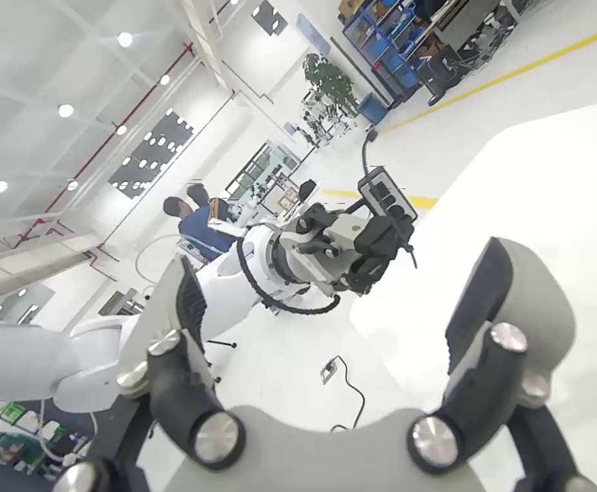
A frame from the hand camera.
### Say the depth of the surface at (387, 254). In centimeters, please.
19.1 cm.

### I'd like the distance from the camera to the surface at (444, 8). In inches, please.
120.9 in.

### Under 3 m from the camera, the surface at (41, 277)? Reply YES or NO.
NO.

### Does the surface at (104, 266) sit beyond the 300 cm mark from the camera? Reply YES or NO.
YES.

